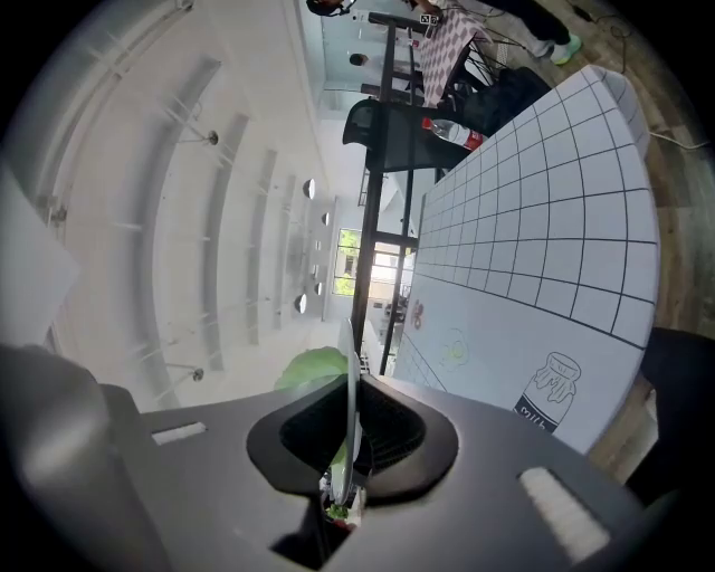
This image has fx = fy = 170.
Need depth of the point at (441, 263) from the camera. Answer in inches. 22.2 inches
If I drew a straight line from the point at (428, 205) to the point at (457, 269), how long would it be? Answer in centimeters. 39.8 centimeters
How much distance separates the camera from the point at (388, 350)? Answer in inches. 39.3 inches
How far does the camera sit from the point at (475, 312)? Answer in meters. 0.376 meters
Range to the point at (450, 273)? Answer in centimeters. 50.5 centimeters
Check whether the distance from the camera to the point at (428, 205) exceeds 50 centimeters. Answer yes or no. yes
